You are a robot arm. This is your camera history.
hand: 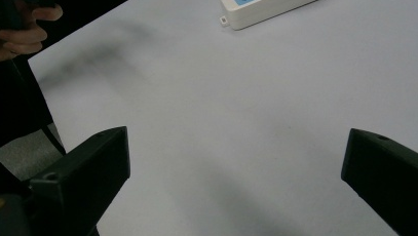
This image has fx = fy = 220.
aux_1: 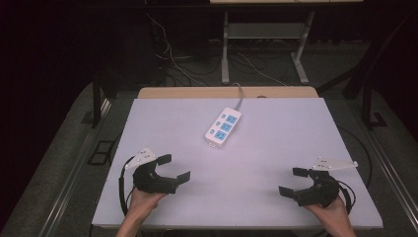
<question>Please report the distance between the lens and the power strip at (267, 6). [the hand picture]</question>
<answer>27.5 cm.</answer>
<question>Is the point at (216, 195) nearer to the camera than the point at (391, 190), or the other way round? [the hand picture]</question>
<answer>The point at (391, 190).</answer>
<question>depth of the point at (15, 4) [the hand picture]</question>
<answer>28.3 cm.</answer>
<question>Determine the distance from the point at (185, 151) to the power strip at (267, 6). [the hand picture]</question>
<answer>20.7 cm.</answer>
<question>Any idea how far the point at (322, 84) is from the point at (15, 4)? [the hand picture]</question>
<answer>37.3 cm.</answer>
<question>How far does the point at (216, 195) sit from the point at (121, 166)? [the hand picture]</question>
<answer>9.3 cm.</answer>
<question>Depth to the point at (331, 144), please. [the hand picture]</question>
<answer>15.8 cm.</answer>
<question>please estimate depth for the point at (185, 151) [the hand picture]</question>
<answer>19.8 cm.</answer>
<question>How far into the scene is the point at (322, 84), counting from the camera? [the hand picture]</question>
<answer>19.3 cm.</answer>
